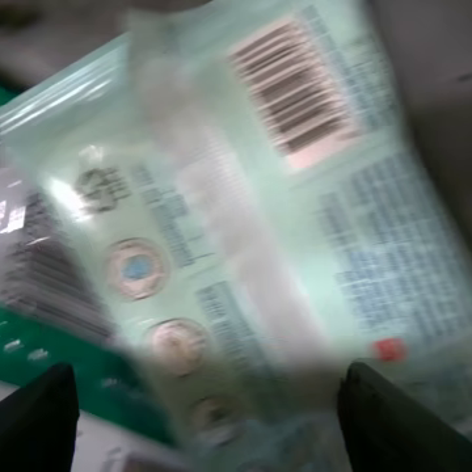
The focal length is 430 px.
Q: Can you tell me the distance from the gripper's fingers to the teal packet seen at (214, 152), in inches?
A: 2
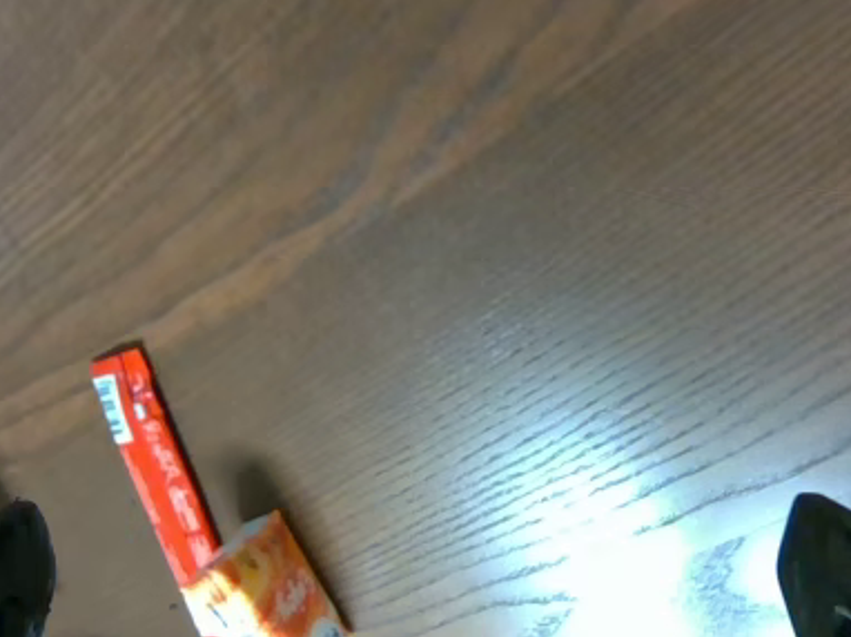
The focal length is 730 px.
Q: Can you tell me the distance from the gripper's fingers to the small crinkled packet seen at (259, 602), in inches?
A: 9
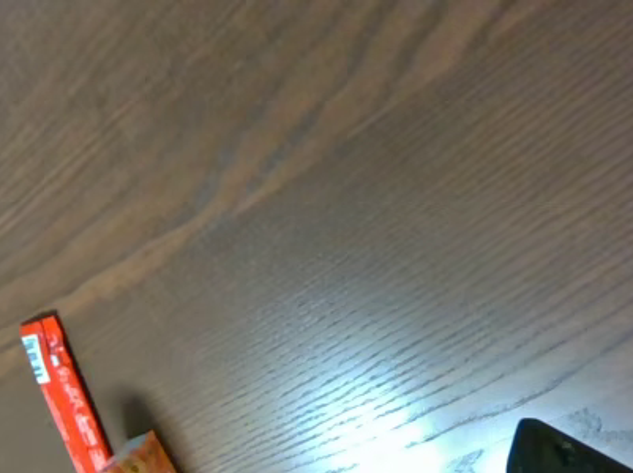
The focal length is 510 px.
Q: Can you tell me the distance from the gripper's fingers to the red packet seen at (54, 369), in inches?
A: 11
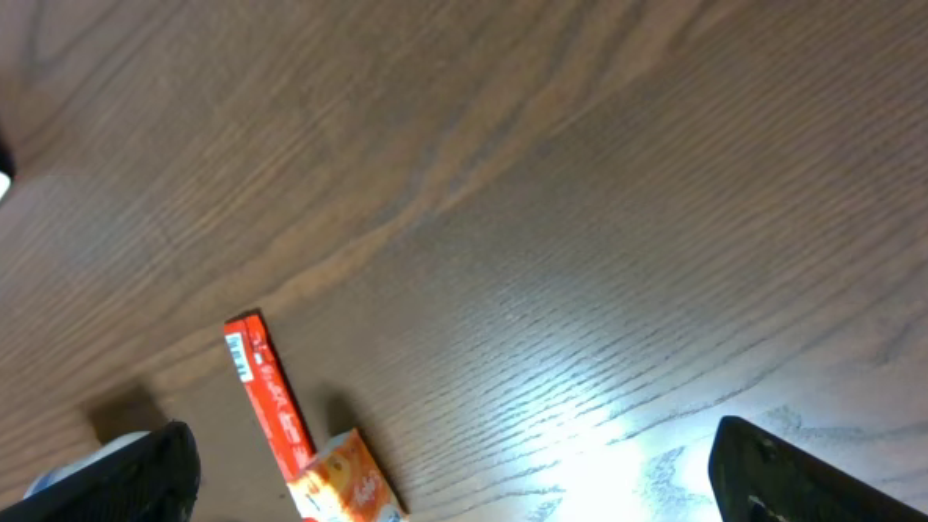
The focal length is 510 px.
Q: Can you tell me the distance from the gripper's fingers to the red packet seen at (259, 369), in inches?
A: 11
